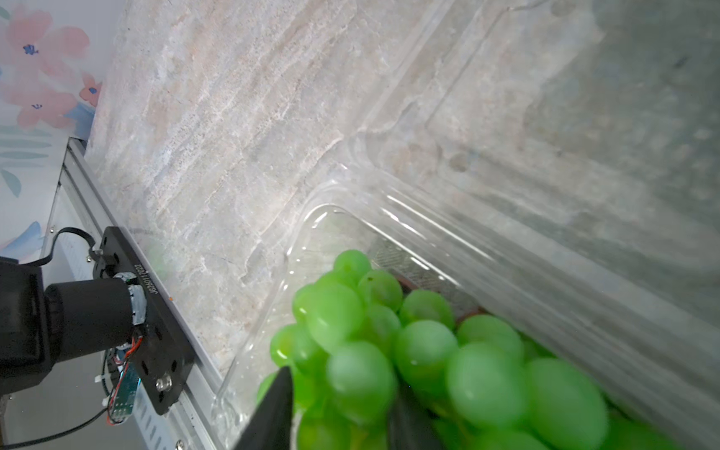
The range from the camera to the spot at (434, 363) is 0.078 metres.
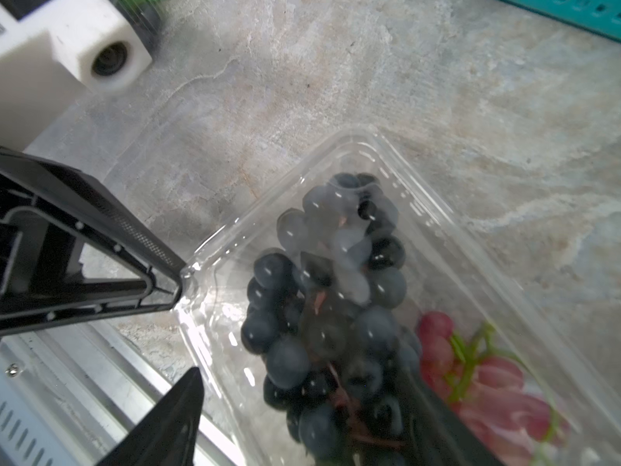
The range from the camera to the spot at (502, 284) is 0.171 metres.
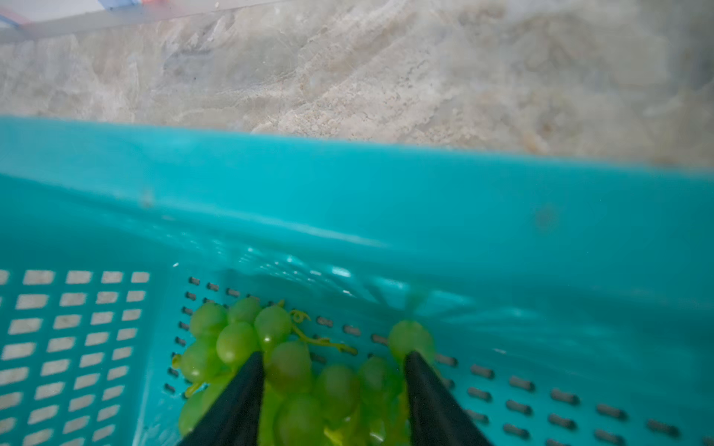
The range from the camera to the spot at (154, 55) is 0.178 metres.
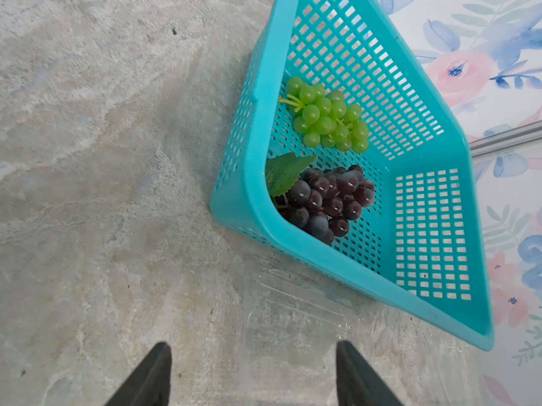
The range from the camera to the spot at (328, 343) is 0.296 metres.
